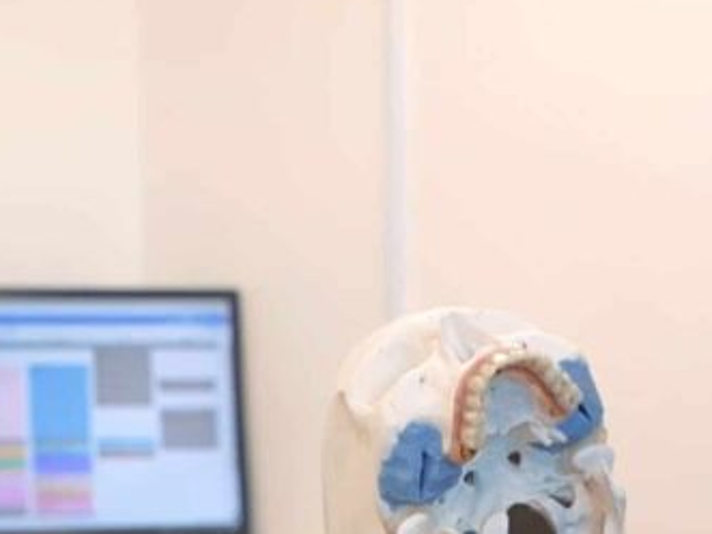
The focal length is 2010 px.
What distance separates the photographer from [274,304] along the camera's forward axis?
10.7 feet

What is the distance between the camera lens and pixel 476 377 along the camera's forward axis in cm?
160

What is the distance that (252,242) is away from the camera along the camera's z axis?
10.8 ft

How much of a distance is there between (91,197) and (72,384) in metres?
0.43

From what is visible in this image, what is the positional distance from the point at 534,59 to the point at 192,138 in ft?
2.45

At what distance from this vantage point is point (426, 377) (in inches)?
64.2

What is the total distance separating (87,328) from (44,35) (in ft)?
1.80

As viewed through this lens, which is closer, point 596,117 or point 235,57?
point 596,117

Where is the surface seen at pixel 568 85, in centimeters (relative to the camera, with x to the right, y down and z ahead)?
(30, -25, 280)

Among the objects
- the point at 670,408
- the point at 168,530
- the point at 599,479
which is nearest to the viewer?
the point at 599,479

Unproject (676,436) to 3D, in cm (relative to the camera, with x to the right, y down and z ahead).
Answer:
(43, 22, 266)

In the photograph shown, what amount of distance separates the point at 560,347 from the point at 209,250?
1756 mm

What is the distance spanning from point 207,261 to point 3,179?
0.36 meters

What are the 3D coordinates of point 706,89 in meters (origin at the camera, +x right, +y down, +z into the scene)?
(0.45, -0.23, 2.59)

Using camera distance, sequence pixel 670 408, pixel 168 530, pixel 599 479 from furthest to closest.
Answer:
pixel 168 530 > pixel 670 408 > pixel 599 479

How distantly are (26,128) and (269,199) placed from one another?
44 cm

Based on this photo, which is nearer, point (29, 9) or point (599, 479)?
point (599, 479)

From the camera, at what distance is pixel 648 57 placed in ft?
8.79

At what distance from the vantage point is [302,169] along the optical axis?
3207mm

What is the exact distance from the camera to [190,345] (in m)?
3.19

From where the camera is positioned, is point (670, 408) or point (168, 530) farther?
point (168, 530)

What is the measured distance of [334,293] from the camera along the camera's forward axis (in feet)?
10.4

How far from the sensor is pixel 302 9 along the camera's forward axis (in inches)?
126
